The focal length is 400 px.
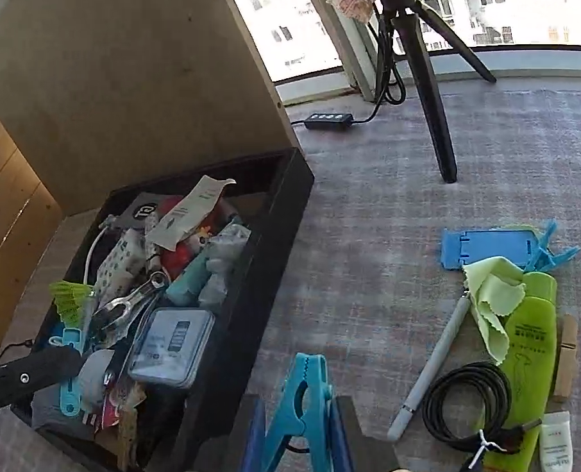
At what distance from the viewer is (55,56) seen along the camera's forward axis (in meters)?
0.452

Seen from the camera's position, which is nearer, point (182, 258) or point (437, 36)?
point (182, 258)

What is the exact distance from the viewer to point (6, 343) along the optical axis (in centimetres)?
57.2

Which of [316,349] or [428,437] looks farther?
[316,349]

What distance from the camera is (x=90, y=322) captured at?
372 mm

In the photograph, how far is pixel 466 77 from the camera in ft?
1.401

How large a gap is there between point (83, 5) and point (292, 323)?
1.497 feet

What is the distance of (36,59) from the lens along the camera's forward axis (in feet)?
1.521

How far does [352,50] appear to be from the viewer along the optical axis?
0.429 meters

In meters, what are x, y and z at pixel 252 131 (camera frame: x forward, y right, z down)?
(0.446, -0.044, -0.122)

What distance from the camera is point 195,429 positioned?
251 millimetres

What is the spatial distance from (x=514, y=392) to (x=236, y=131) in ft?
1.275

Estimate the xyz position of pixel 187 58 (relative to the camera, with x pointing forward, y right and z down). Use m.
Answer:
(0.403, -0.114, -0.204)

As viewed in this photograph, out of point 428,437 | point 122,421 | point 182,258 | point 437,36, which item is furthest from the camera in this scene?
point 437,36

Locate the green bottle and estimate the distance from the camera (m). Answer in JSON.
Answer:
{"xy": [530, 351], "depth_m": 0.211}

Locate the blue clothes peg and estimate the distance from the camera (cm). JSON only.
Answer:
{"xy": [305, 408], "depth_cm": 11.2}

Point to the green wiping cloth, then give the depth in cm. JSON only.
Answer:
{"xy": [494, 299], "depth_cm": 23.6}

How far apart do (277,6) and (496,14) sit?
27.6 centimetres

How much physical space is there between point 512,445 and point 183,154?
482 mm

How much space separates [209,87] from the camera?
0.422 meters
